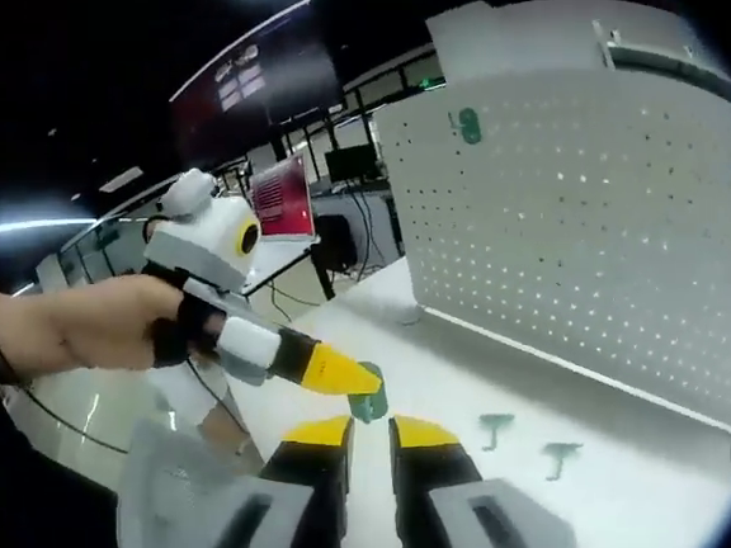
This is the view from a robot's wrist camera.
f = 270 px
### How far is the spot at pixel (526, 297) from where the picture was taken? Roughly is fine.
313 millimeters

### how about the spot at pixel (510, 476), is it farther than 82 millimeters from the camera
yes

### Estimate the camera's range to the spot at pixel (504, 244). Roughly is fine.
309 millimeters

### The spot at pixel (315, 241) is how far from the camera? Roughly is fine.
702 millimeters

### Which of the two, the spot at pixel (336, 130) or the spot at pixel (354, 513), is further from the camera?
the spot at pixel (336, 130)

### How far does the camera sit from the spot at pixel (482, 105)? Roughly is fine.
240 millimeters

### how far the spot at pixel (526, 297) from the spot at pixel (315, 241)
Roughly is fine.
534 millimeters

